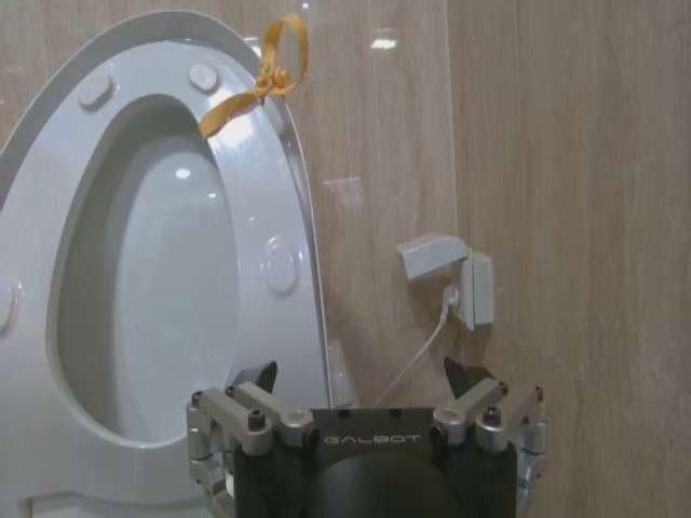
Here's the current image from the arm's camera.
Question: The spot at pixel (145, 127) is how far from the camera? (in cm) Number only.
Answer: 43.2

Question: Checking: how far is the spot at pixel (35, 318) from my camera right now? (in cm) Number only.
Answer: 35.5

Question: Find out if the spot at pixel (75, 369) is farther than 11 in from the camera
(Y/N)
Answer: Y

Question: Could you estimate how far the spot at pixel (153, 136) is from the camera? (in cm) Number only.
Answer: 43.8

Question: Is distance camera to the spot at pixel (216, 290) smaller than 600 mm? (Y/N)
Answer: Y

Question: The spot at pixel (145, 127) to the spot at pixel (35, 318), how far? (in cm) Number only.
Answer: 19.9

